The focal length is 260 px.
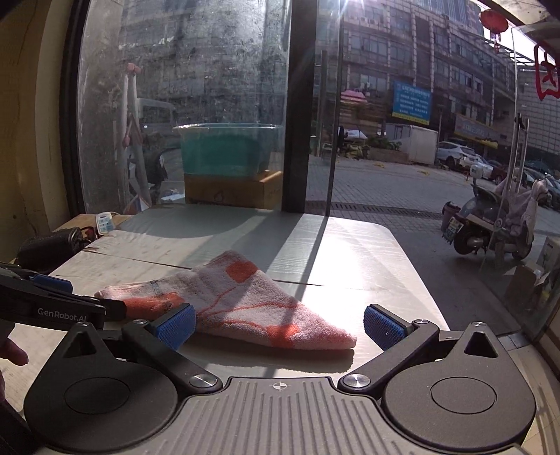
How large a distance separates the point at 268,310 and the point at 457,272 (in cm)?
227.7

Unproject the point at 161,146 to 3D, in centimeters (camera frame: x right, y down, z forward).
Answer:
(-34.3, -27.8, 66.5)

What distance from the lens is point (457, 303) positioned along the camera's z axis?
1.53m

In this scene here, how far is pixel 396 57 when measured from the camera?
4.03 metres

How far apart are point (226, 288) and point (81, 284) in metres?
0.25

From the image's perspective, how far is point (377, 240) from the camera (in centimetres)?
55.1

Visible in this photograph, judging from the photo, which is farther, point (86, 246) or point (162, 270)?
point (86, 246)

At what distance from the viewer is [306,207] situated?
2.259 feet

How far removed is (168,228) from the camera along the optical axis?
0.54 metres

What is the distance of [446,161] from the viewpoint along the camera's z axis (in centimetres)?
479.3

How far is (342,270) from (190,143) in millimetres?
545

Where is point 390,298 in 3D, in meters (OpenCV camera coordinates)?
(0.164, 0.083, 0.359)

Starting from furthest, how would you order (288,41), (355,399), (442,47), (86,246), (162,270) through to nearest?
1. (442,47)
2. (288,41)
3. (86,246)
4. (162,270)
5. (355,399)

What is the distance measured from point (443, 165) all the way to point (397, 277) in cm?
596.7

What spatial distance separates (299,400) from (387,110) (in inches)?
228.92

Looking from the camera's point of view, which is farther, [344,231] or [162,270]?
[344,231]

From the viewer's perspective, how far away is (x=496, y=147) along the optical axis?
3.76 meters

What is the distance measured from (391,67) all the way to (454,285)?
186.68 inches

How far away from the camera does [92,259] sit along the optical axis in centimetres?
39.7

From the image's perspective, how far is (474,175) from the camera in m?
1.86

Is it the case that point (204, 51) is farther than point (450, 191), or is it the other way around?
point (450, 191)

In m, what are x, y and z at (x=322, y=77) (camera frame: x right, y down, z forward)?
(0.104, -0.407, 0.547)

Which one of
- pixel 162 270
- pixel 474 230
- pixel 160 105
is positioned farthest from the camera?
pixel 474 230
